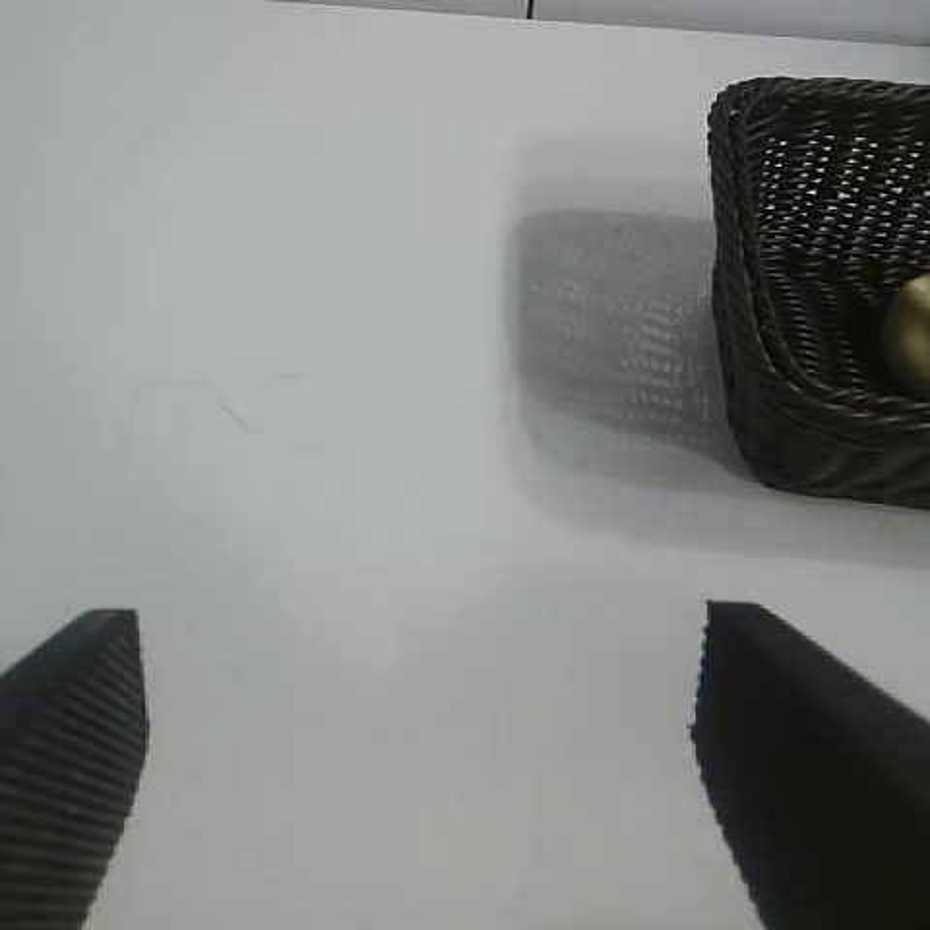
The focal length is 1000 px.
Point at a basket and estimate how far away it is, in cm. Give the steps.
Location: (855, 188)
Edges: (873, 82), (873, 500)
Span in pixels = 500 - 82 = 418 px
Real span ~ 18.8 cm
Depth = focal length * real span / span in pixels = 1000 * 18.8 / 418 = 45.0 cm
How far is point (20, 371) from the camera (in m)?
0.449
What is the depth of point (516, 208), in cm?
54.3
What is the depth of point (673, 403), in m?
0.463
